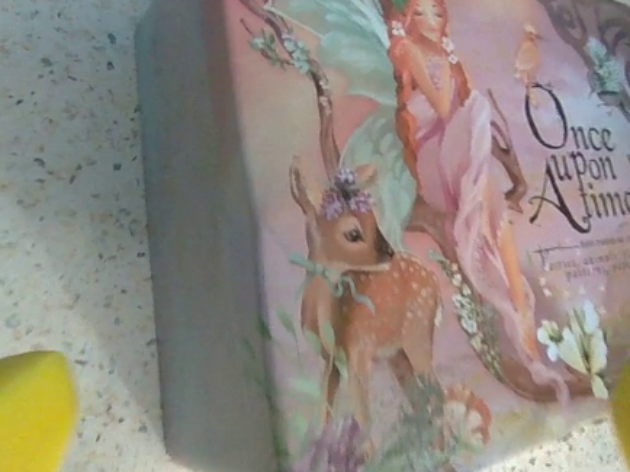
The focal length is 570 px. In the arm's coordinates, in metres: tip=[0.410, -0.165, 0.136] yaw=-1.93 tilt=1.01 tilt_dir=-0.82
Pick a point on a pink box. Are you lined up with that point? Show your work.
Pink box: at (450, 192)
Going straight down, the gripper lands at: (130, 392)
Error right in the picture ≈ 0.066 m
Error up in the picture ≈ 0.059 m
Picture right, in the arm's axes = (cos(yaw), sin(yaw)) = (cos(-1.93), sin(-1.93)) = (-0.352, -0.936)
Picture up, in the arm's axes = (-sin(yaw), cos(yaw)) = (0.936, -0.352)
Move = error right × picture right + error up × picture up = 0.066 × (-0.352, -0.936) + 0.059 × (0.936, -0.352) = (0.032, -0.083) m
Goal = tip + move = (0.410, -0.165) + (0.032, -0.083) = (0.442, -0.248) m
Length of the move = √(0.032² + (-0.083)²) = 0.089 m
Lined up (within 0.02 m)? 0.089 ≥ 0.02, so no
